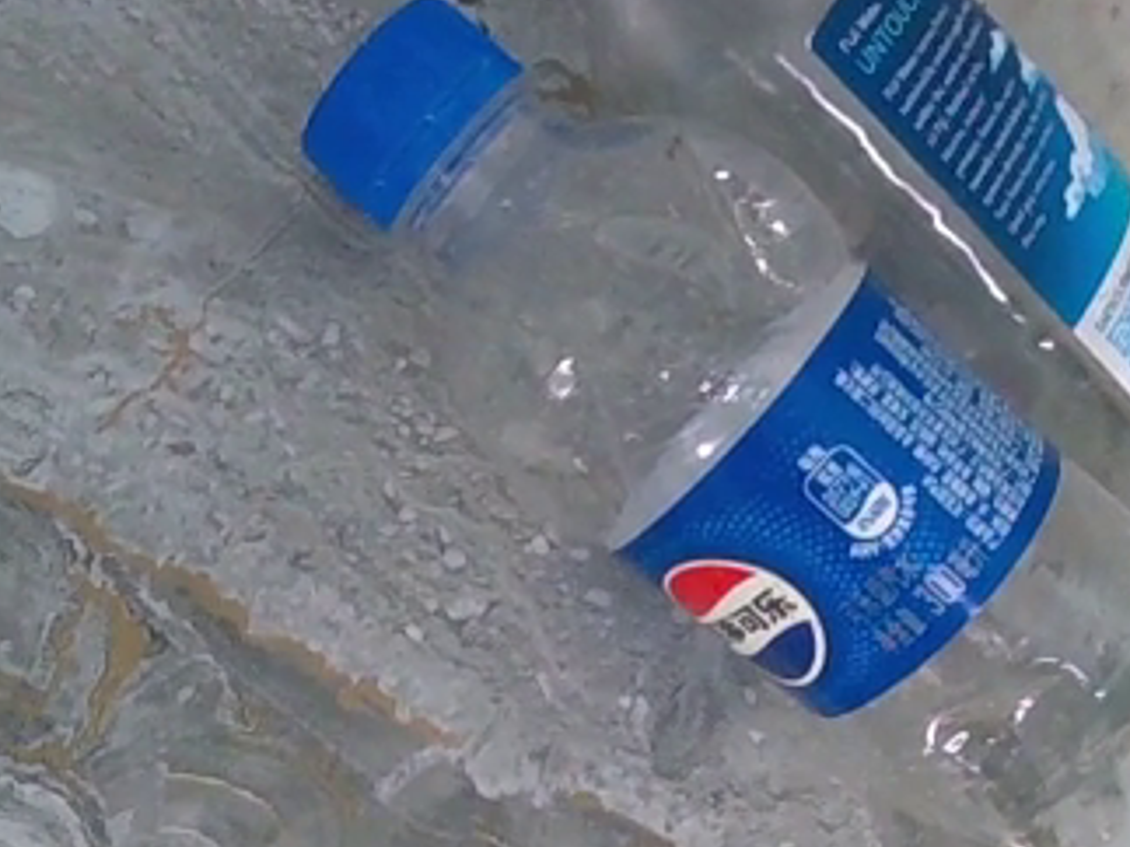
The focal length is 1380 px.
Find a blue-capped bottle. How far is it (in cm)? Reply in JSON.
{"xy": [704, 393], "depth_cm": 18.0}
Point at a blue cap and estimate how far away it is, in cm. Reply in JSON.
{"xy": [400, 103], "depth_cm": 17.9}
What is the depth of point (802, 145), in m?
0.201
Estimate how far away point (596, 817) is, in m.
0.214
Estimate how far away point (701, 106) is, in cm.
20.2
